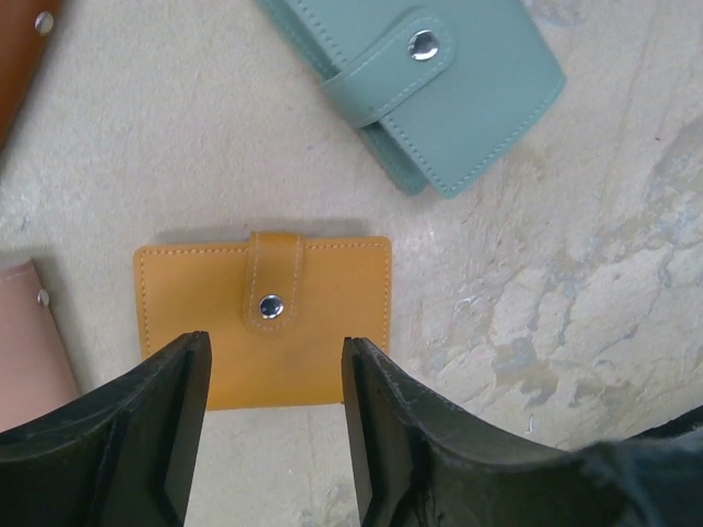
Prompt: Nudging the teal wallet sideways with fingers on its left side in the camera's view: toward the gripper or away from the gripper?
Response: away from the gripper

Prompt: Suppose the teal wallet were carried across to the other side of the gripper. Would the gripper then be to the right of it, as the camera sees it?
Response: yes

